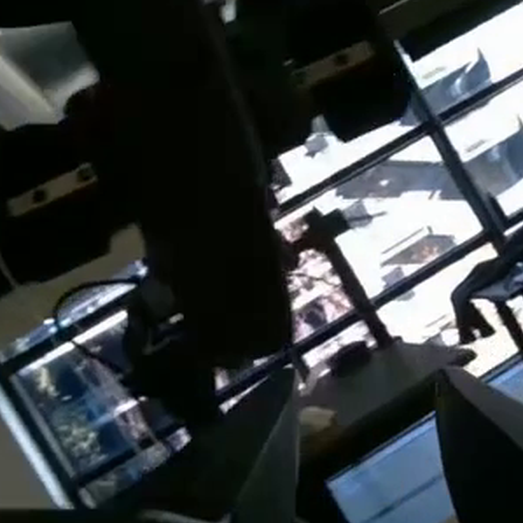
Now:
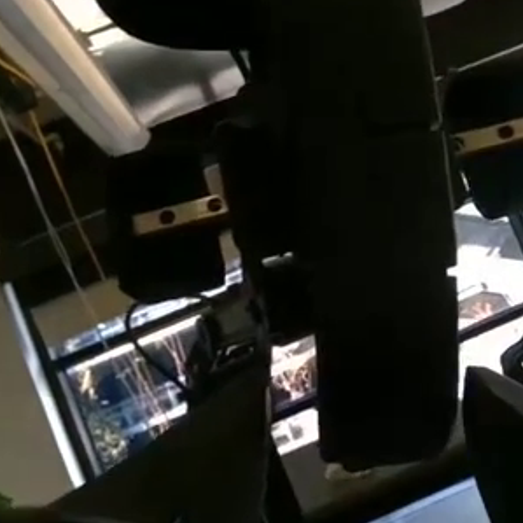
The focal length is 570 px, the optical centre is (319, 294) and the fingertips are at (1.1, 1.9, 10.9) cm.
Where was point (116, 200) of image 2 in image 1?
out of view
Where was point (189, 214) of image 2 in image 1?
[61, 189]
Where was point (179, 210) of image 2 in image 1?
[50, 187]
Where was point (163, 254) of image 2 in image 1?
[44, 231]
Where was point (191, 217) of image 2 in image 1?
[64, 192]
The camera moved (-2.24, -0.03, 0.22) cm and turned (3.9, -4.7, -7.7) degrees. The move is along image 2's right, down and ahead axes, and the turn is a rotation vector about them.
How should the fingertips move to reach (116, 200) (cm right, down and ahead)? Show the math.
In image 1: out of view, so can't triangulate
Depth ≈ 22.7 cm
Right of the camera = (x - centre x) × depth / focal length = (116 - 319) × 22.7 / 570 = -8.1 cm
Down from the camera = (y - centre y) × depth / focal length = (200 - 294) × 22.7 / 570 = -3.7 cm
Offset = (right, down, depth) - fingertips = (-8.1, -3.7, 22.7) - (1.1, 1.9, 10.9) = (-9.2, -5.6, 11.8) cm
Between the fingers? no
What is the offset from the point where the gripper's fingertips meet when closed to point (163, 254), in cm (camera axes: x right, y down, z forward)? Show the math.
In image 1: (44, 231)
Lens distortion: small
Corrected for the turn = (44, 231) rotated by (-3.9, 4.7, 7.7) degrees = (109, 240)
Disparity in x = 109 - 163 = -54 px
Pixels from centre = 109 - 319 = -210 px
Depth = (focal length × move right - pixels from centre × move ahead) / disparity = (570 × (-2.24) - (-210) × 0.22) / (-54) = (-1276.8 - (-46.2)) / (-54) = -1230.6 / (-54) = 22.8 cm
Right of the camera = (x - centre x) × depth / focal length = (163 - 319) × 22.8 / 570 = -6.2 cm
Down from the camera = (y - centre y) × depth / focal length = (254 - 294) × 22.8 / 570 = -1.6 cm
Offset = (right, down, depth) - fingertips = (-6.2, -1.6, 22.8) - (1.1, 1.9, 10.9) = (-7.3, -3.5, 11.9) cm
Between the fingers? no
